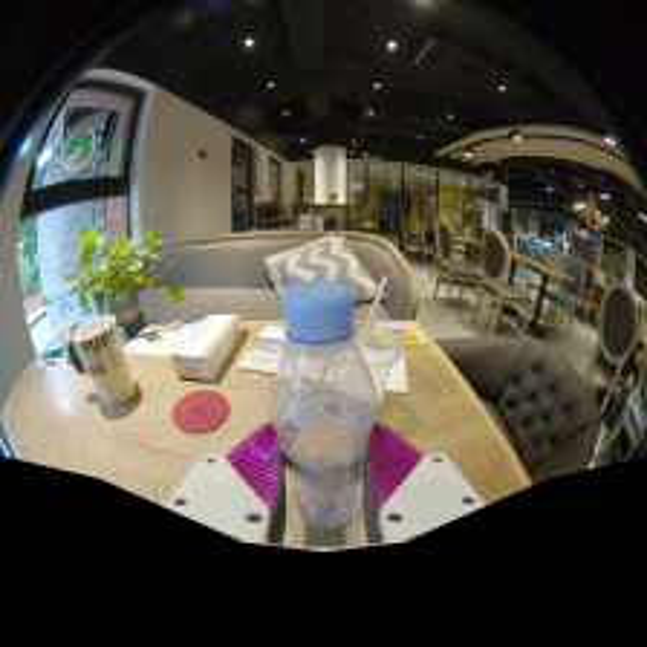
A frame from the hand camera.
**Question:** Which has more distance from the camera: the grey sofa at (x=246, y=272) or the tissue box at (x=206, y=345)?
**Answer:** The grey sofa is the more distant one.

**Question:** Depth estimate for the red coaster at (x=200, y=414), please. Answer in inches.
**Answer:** About 12.1 in.

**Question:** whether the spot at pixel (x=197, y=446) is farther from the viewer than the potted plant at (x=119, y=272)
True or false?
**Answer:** False.

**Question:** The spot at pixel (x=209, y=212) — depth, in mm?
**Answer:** 2595 mm from the camera.

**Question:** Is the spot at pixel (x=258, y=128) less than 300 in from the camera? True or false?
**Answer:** True.

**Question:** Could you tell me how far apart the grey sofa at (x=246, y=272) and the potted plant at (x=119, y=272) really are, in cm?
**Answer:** About 103.7 cm, straight-line.

